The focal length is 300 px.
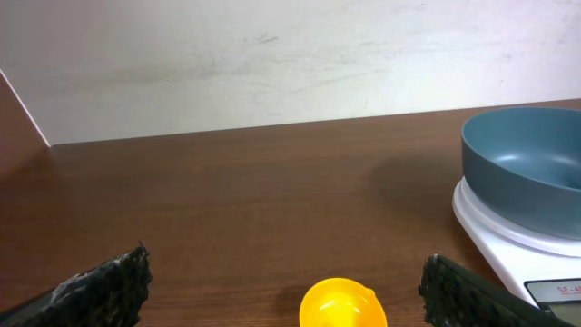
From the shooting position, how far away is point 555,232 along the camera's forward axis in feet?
0.812

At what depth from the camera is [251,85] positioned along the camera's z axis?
594 mm

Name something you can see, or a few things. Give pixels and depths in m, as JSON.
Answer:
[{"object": "white wall", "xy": [271, 54], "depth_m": 0.562}, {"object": "scale", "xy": [513, 257], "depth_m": 0.259}]

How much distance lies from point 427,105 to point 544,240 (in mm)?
400

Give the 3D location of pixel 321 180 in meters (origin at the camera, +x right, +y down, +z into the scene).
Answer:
(0.045, 0.024, 0.432)

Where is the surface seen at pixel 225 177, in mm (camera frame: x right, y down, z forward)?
(-103, 22, 463)

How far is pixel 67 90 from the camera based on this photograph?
600mm

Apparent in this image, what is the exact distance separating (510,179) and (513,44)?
44.9 centimetres

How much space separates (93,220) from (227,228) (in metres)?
0.197

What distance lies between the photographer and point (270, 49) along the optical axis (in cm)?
55.7

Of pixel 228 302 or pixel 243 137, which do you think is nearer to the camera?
pixel 228 302

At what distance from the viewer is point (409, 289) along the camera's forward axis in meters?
0.268

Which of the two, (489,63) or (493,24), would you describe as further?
(489,63)

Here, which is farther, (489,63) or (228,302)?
(489,63)

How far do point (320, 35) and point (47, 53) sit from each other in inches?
20.70

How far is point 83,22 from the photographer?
53.5 cm

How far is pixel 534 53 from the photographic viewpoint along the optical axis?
1.809ft

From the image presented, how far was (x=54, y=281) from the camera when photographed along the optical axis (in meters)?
0.318
